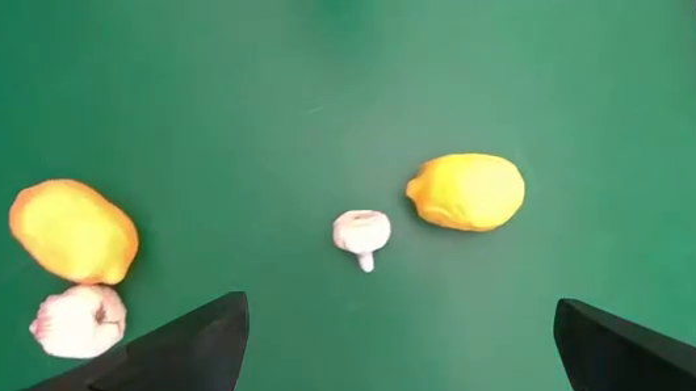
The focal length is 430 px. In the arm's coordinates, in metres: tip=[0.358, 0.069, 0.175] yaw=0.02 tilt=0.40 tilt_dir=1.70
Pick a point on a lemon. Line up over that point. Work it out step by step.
Lemon: pixel (465, 190)
Where the gripper would land: (394, 278)
Error right in the image ~ 0.040 m
Error up in the image ~ 0.052 m
Image right, in the arm's axes = (cos(yaw), sin(yaw)) = (cos(0.02), sin(0.02)) = (1.000, 0.020)
Image up, in the arm's axes = (-sin(yaw), cos(yaw)) = (-0.020, 1.000)
Move = error right * image right + error up * image up = 0.040 * (1.000, 0.020) + 0.052 * (-0.020, 1.000) = (0.039, 0.053) m
Target = tip + move = (0.358, 0.069) + (0.039, 0.053) = (0.397, 0.122) m
Distance to move = sqrt(0.039**2 + 0.053**2) = 0.066 m
Lined up before moving (within 0.02 m)? 0.066 >= 0.02, so no
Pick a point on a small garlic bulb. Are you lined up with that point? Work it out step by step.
Small garlic bulb: pixel (78, 327)
Where the gripper would land: (394, 278)
Error right in the image ~ -0.185 m
Error up in the image ~ -0.026 m
Image right, in the arm's axes = (cos(yaw), sin(yaw)) = (cos(0.02), sin(0.02)) = (1.000, 0.020)
Image up, in the arm's axes = (-sin(yaw), cos(yaw)) = (-0.020, 1.000)
Move = error right * image right + error up * image up = -0.185 * (1.000, 0.020) + (-0.026) * (-0.020, 1.000) = (-0.184, -0.030) m
Target = tip + move = (0.358, 0.069) + (-0.184, -0.030) = (0.174, 0.039) m
Distance to move = sqrt((-0.184)**2 + (-0.030)**2) = 0.186 m
Lined up (within 0.02 m)? 0.186 >= 0.02, so no
